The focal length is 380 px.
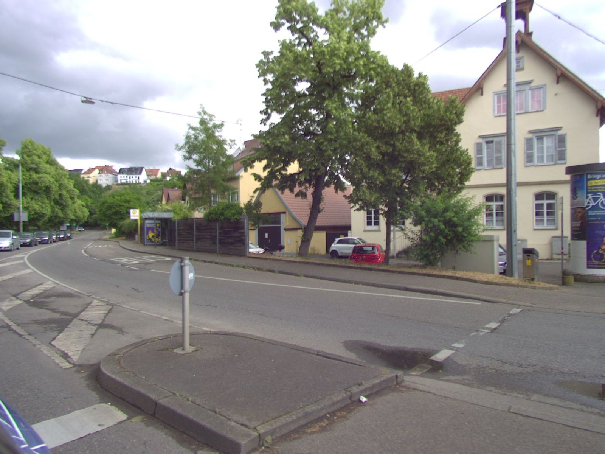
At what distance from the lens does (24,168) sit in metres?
58.1

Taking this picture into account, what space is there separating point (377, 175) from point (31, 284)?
36.1ft

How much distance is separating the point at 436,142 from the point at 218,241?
13.0 m

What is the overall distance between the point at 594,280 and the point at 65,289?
1689 cm

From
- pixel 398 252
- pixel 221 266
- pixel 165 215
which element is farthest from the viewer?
pixel 165 215

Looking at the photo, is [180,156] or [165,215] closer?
[180,156]

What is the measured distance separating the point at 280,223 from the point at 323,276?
22.4 metres

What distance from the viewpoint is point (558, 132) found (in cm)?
2168

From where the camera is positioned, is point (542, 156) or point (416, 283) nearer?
point (416, 283)

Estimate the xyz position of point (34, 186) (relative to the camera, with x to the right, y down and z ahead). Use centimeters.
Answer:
(-4031, -594, 5723)

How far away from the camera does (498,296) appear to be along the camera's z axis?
8372 millimetres

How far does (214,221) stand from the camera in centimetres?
2155

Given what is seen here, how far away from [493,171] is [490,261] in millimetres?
12719

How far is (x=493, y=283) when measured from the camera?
10084mm

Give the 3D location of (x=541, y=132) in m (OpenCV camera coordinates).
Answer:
(14.10, -5.37, 22.05)

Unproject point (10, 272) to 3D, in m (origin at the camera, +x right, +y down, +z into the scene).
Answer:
(-11.14, 1.70, 14.50)

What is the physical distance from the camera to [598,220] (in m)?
13.2

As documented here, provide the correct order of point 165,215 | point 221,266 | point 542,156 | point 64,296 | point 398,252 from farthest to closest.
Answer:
point 165,215 > point 398,252 > point 542,156 > point 221,266 > point 64,296

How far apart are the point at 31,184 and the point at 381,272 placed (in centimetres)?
6286

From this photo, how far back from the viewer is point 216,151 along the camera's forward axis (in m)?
21.6

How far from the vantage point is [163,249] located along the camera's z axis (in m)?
27.7

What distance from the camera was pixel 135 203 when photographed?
5774cm
